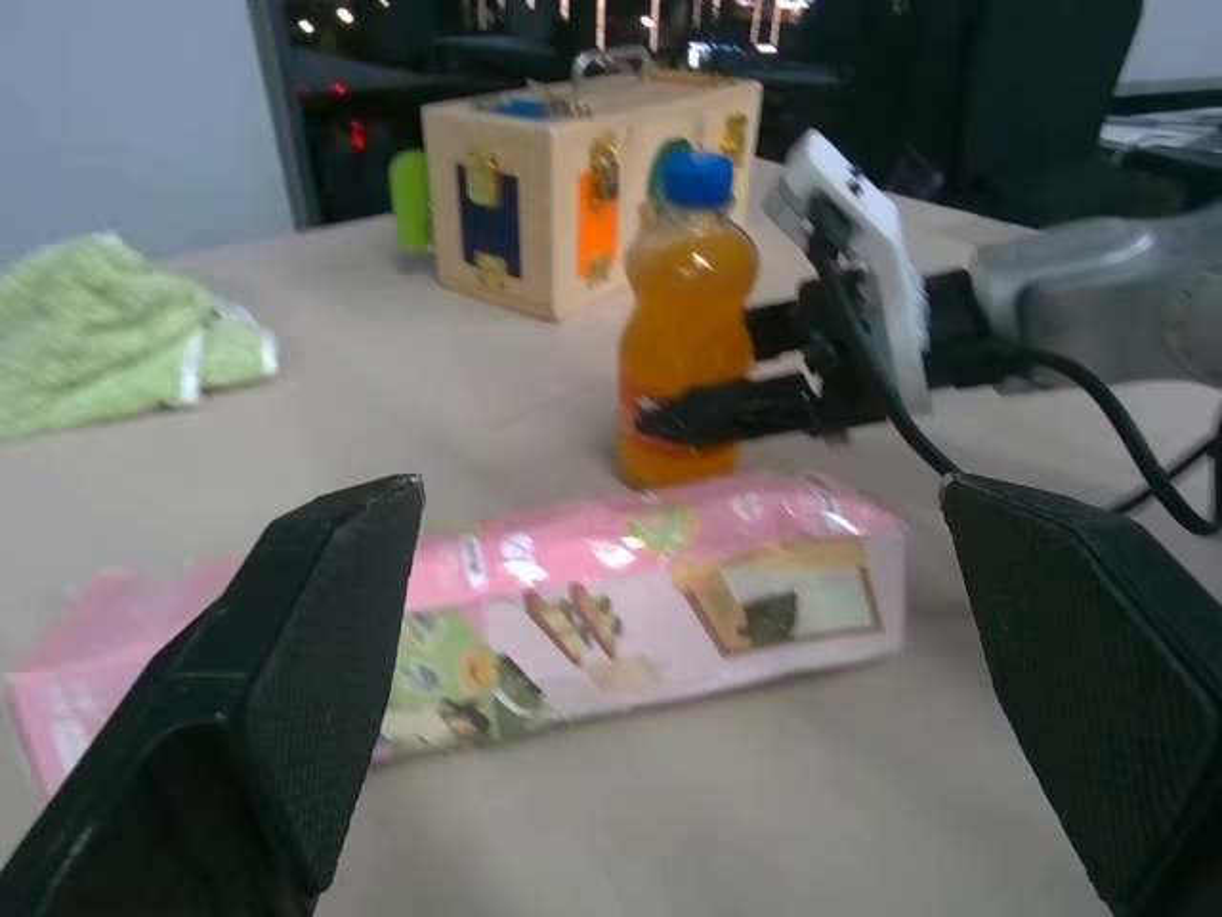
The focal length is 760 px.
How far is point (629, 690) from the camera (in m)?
0.232
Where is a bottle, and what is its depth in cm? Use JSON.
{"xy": [694, 262], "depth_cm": 27.8}
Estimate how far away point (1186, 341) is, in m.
0.240
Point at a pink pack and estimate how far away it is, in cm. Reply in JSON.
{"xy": [566, 612], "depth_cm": 22.1}
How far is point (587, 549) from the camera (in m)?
0.226
